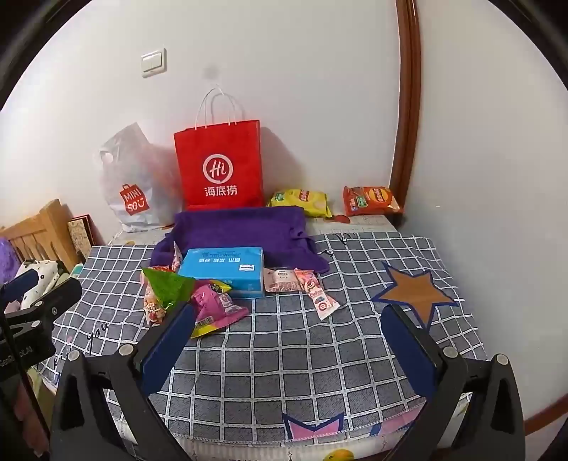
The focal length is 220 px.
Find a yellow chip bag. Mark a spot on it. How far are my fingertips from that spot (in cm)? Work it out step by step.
Where the fingertips would meet: pixel (289, 301), depth ≈ 12.9 cm
Yellow chip bag: pixel (314, 202), depth ≈ 63.5 cm
Forward = object depth - fingertip depth = 63.5 - 12.9 = 50.6 cm
Right of the fingertips ≈ 7.7 cm
Down from the fingertips ≈ -15.0 cm
Total distance = √(forward² + right² + down²) = √(50.6² + 7.7² + (-15.0)²) = 53.3 cm
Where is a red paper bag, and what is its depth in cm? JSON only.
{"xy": [217, 157], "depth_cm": 52.4}
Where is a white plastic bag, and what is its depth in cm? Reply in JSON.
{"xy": [141, 183], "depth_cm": 48.7}
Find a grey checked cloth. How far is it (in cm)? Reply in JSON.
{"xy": [229, 388], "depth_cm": 24.4}
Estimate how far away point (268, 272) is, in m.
0.410
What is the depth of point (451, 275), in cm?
46.8
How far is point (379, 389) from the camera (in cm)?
23.3
